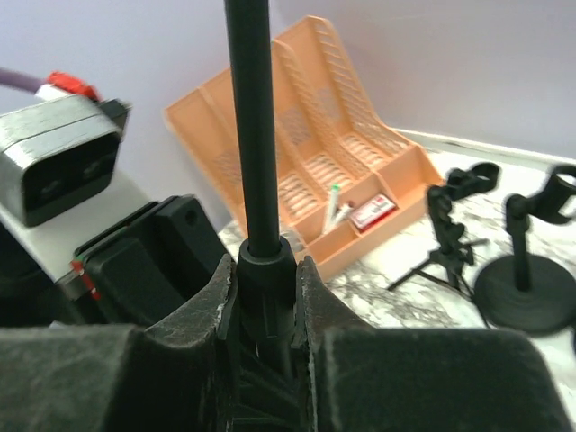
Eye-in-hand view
Question: Is the point at 80,293 nearer to the camera than the green-tipped pen at 332,206, or the other way round? Reply in plain English.
Answer: The point at 80,293 is closer.

Question: Compare the red-and-white card at 370,213 with the point at 323,319: which one is closer to the camera? Reply in plain English.
Answer: The closer one is the point at 323,319.

Question: At what distance from the camera does the point at 358,223 appear? Reply in plain English.
Answer: Roughly 579 millimeters.

Question: In this picture, how far from the camera is the point at 301,310? Reply in plain English.
Answer: Depth: 89 millimeters.

Question: Tell me how far into the scene the point at 272,345 sits, measured from the camera. Reply in plain English.
Answer: The depth is 133 millimeters.

